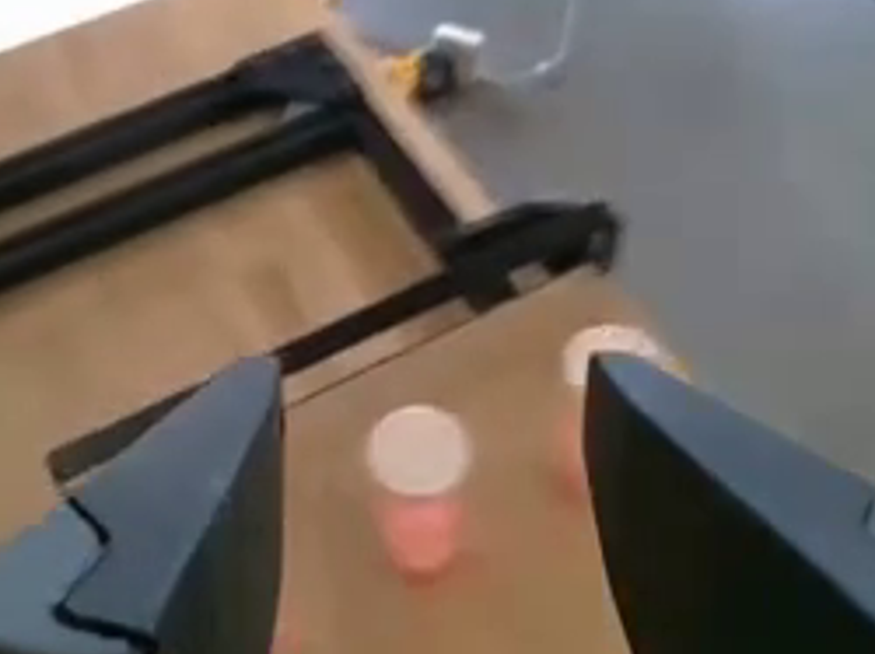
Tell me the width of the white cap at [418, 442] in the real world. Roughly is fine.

The real width of the white cap at [418, 442] is roughly 27mm.

